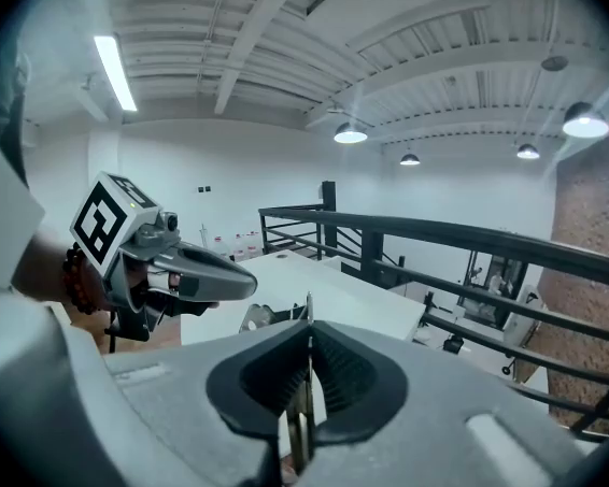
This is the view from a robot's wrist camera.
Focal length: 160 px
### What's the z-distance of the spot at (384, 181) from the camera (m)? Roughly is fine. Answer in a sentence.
The depth is 5.5 m.

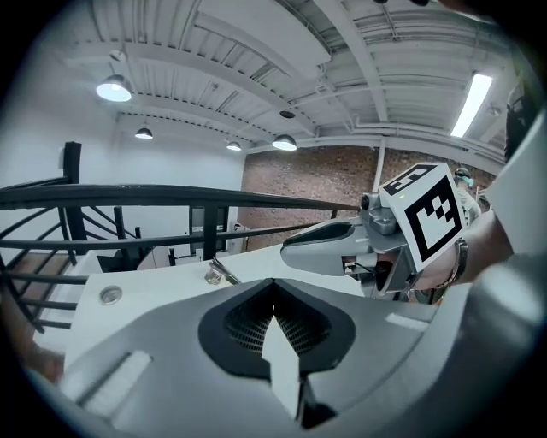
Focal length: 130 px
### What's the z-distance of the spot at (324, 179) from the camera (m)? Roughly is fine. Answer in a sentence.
The depth is 3.2 m.

